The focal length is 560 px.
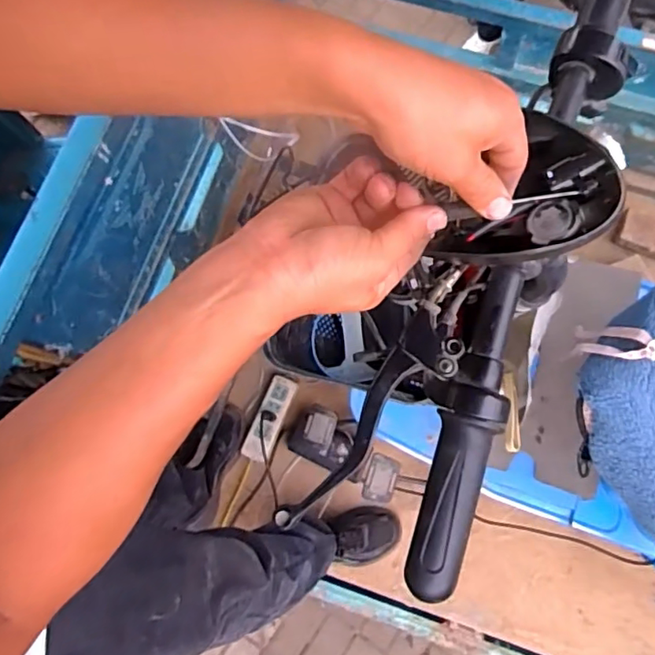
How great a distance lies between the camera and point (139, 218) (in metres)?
0.995

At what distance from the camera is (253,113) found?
28.5 centimetres

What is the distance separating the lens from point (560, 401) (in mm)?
1047

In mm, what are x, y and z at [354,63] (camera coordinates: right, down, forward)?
(13, -126, 257)

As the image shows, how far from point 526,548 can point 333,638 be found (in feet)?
2.610

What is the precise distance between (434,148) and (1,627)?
31.8cm

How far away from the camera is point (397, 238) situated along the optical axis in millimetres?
320

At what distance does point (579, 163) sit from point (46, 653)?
1.861 ft

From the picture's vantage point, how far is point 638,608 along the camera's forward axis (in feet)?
3.710

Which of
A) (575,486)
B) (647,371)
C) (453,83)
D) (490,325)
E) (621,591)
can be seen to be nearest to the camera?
(453,83)

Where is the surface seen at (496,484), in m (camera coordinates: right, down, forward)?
(0.323, 0.292, 1.061)

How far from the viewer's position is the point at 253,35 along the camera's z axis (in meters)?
0.245

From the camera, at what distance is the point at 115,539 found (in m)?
0.333

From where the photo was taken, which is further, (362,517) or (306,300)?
(362,517)

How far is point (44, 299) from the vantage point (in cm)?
82.5

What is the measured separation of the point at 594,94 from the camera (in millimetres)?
409

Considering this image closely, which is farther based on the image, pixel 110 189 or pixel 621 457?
pixel 110 189

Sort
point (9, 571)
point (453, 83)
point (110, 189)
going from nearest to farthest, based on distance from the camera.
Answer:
point (453, 83) < point (9, 571) < point (110, 189)

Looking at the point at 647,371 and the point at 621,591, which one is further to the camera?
the point at 621,591

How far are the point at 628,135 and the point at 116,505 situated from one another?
121.7 centimetres

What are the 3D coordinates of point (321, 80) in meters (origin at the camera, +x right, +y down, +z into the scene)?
(-0.002, -0.119, 0.261)

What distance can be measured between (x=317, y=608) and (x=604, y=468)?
52.81 inches

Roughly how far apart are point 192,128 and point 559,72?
81.0 cm
